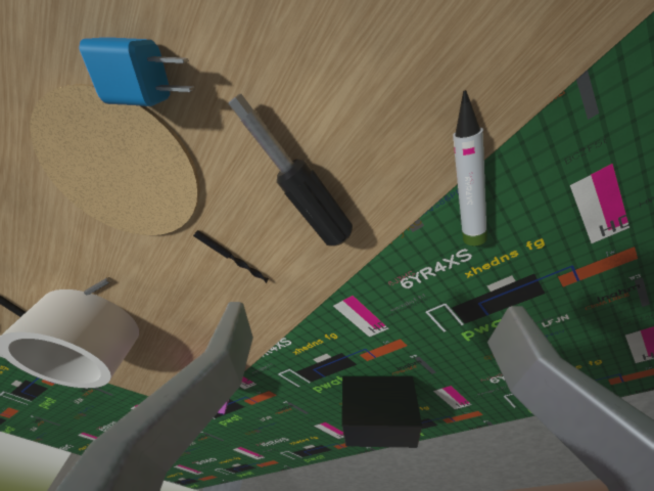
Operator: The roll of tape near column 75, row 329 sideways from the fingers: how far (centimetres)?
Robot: 23.8 centimetres to the left
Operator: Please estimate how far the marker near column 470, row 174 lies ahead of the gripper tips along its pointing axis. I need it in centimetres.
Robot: about 9.5 centimetres
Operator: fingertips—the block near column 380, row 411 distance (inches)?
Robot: about 10.1 inches
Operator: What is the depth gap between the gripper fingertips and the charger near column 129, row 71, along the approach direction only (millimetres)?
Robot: about 90 millimetres
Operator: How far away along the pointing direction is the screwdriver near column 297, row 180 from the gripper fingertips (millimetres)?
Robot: about 91 millimetres
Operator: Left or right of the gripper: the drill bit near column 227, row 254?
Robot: left
